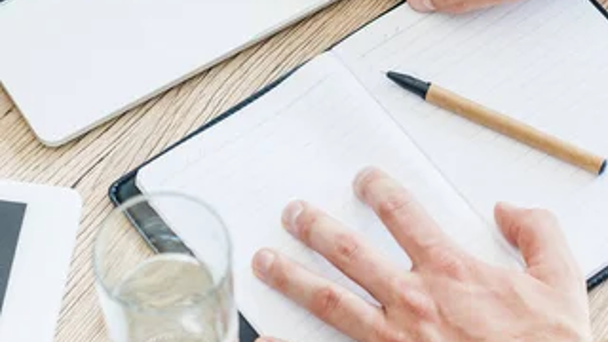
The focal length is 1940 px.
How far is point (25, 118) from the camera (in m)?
1.084
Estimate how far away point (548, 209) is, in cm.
105.4
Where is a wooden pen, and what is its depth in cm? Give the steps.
Pixel: (500, 124)
Opposite edges: (386, 75), (605, 168)
Apparent size = sqrt((605 - 386)^2 + (168 - 75)^2) = 238 px
Real size: about 13.2 cm
Distance = focal length * real size / apparent size = 1940 * 13.2 / 238 = 107.6 cm
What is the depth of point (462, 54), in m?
1.108
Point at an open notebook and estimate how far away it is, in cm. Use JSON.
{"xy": [451, 151], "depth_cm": 107.5}
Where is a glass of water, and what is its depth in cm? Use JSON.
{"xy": [171, 323], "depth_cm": 97.2}
